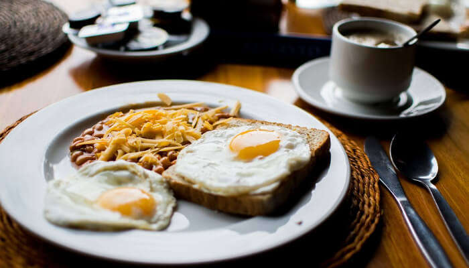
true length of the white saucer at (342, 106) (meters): 0.15
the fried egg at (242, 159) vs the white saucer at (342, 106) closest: fried egg
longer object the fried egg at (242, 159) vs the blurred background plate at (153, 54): blurred background plate
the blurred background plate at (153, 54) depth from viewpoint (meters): 0.63
